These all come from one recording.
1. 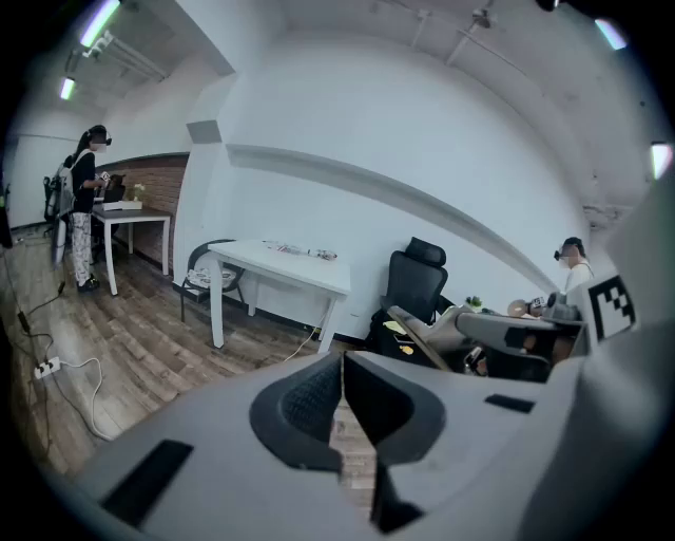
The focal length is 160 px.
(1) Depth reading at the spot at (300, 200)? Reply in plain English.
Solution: Maybe 121.4 centimeters.
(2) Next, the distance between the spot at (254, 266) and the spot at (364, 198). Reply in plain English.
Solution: Around 95.3 centimeters.
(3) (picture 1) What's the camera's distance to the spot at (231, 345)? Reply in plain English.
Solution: Looks like 101.7 centimeters.
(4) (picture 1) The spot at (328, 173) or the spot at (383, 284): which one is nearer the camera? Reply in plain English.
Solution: The spot at (328, 173) is closer to the camera.
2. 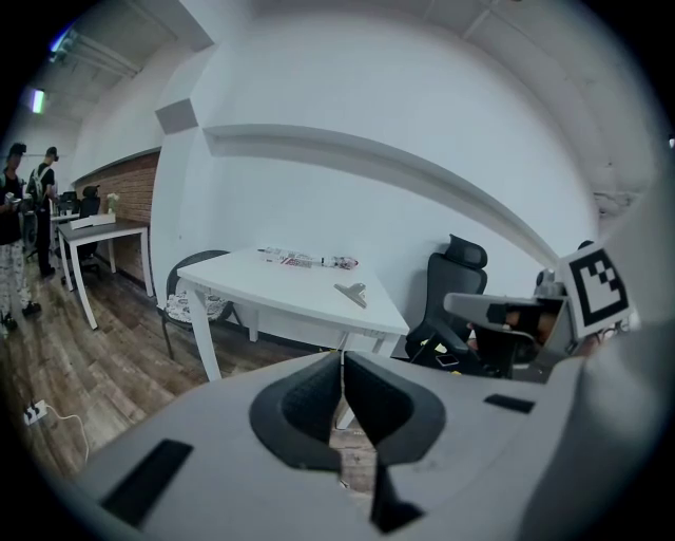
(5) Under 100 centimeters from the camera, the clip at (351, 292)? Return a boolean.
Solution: True
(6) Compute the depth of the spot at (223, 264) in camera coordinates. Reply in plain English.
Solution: It's roughly 57.5 centimeters from the lens.
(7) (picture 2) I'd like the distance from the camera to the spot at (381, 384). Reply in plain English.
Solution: Looks like 6.5 centimeters.
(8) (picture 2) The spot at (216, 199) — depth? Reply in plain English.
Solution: 89.5 centimeters, roughly.
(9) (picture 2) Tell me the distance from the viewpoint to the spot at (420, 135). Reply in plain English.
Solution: About 66.2 centimeters.
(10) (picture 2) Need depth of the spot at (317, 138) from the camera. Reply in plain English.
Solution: The depth is 77.6 centimeters.
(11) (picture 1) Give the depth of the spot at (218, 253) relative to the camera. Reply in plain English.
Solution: About 74.1 centimeters.
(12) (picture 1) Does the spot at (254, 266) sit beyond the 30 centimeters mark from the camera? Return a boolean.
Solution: True
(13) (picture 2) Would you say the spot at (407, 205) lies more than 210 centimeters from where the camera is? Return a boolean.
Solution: False
